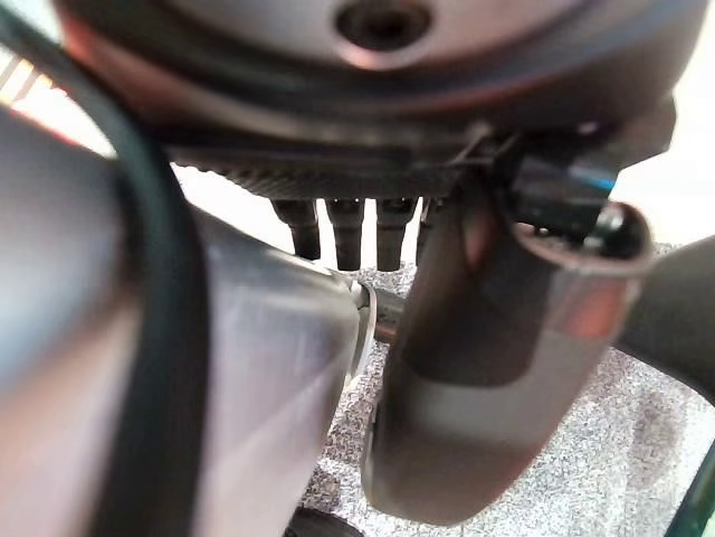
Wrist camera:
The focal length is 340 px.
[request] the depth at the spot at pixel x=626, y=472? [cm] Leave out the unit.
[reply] 50.6
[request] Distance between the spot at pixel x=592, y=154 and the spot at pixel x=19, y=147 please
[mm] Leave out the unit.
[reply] 78
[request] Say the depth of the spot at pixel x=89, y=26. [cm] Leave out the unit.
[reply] 4.6
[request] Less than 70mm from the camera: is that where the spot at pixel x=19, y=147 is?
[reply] yes
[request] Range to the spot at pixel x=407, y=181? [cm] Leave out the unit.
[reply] 7.4
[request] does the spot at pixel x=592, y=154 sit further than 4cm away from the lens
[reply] yes
